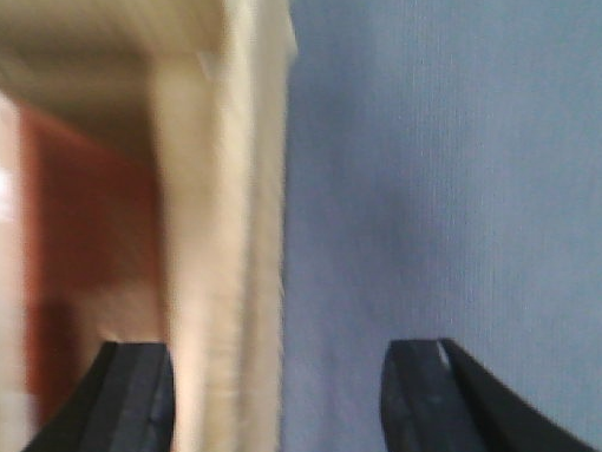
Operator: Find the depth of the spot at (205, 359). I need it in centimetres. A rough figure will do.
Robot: 25
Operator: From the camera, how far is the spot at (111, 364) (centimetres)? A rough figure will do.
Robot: 10
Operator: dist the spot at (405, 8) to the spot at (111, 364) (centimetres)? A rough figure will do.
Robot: 26
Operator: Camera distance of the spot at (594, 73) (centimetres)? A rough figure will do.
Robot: 30
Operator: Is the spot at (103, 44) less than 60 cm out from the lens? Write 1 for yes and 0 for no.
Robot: 1
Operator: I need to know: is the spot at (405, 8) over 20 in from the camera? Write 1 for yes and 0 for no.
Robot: 0
